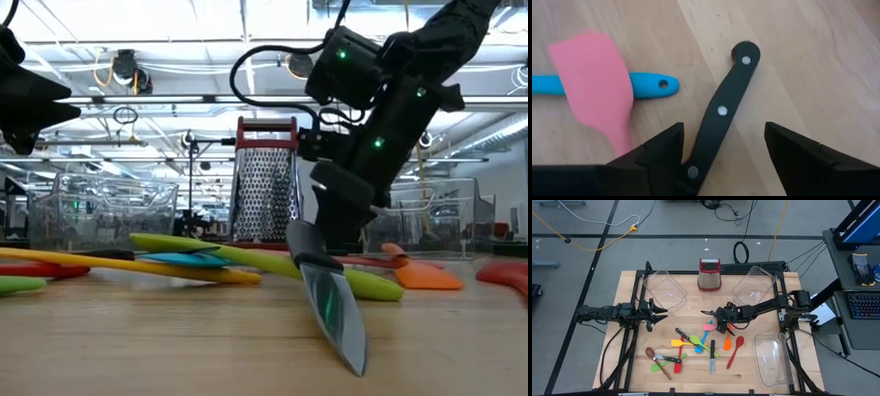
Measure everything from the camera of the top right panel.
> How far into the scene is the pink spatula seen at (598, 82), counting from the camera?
10.8 centimetres.
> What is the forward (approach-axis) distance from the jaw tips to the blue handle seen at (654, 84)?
1.8 centimetres.
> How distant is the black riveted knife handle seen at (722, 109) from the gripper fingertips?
1.2 centimetres.
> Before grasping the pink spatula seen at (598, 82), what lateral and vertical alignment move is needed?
7.8 centimetres left, then 2.7 centimetres up.
